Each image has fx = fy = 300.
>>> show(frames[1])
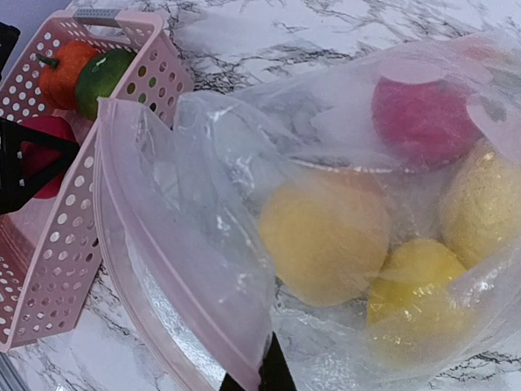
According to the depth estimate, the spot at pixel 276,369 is 7 cm from the camera.
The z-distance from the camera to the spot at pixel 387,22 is 24 cm.
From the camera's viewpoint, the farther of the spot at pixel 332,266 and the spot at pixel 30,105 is the spot at pixel 30,105.
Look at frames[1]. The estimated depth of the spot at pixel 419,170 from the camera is 19 cm.
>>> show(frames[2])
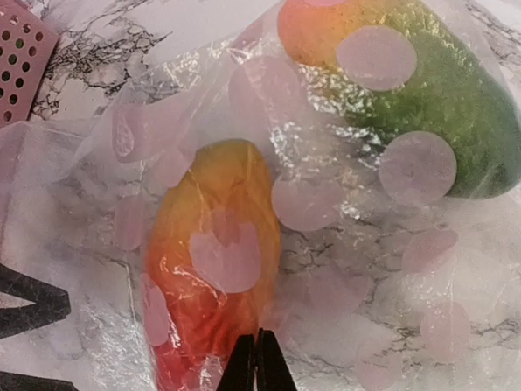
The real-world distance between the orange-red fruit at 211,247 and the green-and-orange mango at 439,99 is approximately 9 cm.
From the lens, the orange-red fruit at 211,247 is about 9 cm away.
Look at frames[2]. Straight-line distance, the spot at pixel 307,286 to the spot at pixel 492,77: 15 cm.
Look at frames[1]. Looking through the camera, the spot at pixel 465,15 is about 22 cm away.
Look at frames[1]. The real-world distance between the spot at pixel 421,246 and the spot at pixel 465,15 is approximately 25 cm.
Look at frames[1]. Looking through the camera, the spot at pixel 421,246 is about 16 cm away.
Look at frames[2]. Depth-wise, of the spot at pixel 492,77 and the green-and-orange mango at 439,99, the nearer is the green-and-orange mango at 439,99.
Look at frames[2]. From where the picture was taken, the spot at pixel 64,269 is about 17 cm away.
